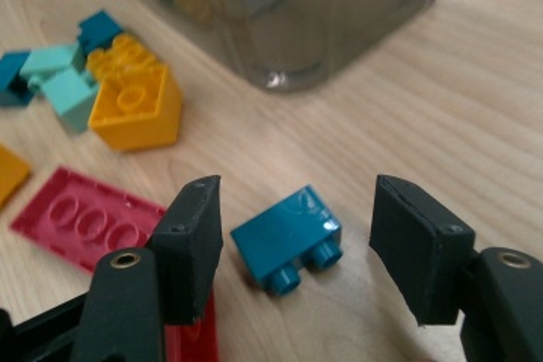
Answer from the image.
**To drag a cursor across this photo from the dark teal two-stud brick at pixel [288, 239] to the small red plastic brick at pixel [83, 219], which way would you move the mouse, right or left?**
left

**Rotate the picture 90 degrees anticlockwise: which edge, bottom or top, is the small red plastic brick at pixel [83, 219] now closer to?**
bottom

